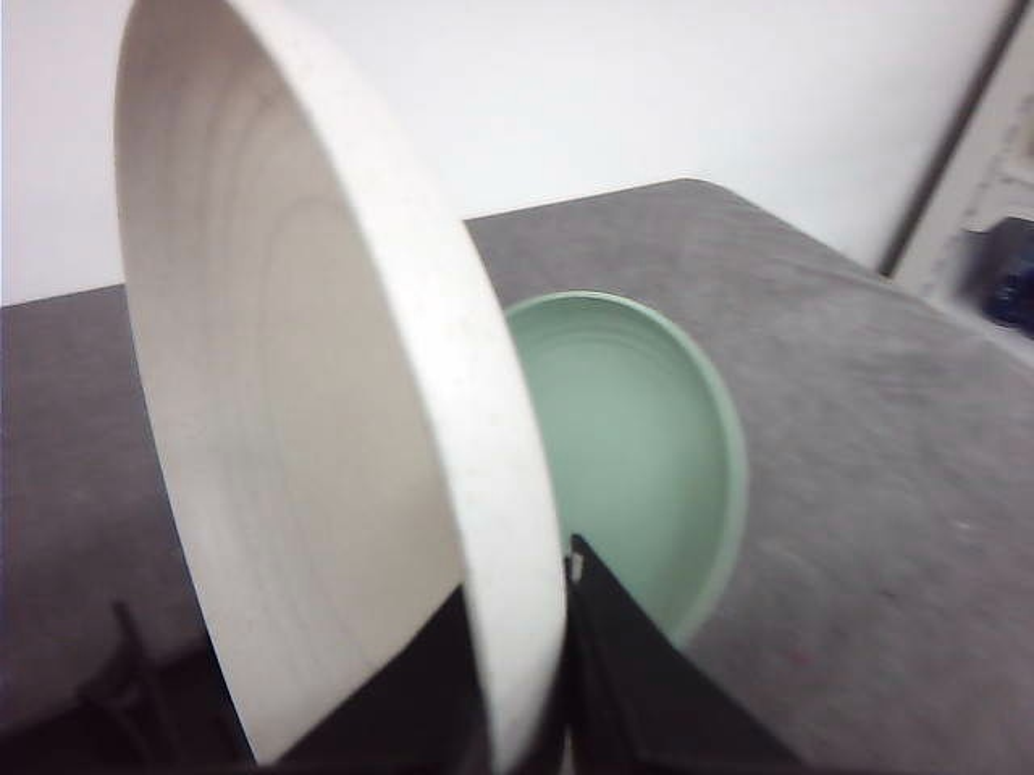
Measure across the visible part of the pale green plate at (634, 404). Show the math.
True size ≈ 17.1 cm
Opposite edges: (603, 295), (692, 634)
Apparent size = √((692 − 603)² + (634 − 295)²) = 350 px
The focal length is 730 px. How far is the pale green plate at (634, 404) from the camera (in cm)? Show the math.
Distance from the camera = focal length × true size ÷ apparent size = 730 × 17.1 ÷ 350 = 35.7 cm
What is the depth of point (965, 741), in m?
0.407
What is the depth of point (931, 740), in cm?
40.6
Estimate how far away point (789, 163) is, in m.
1.043
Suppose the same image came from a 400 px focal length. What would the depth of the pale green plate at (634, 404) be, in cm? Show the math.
Distance from the camera = focal length × true size ÷ apparent size = 400 × 17.1 ÷ 350 = 19.5 cm
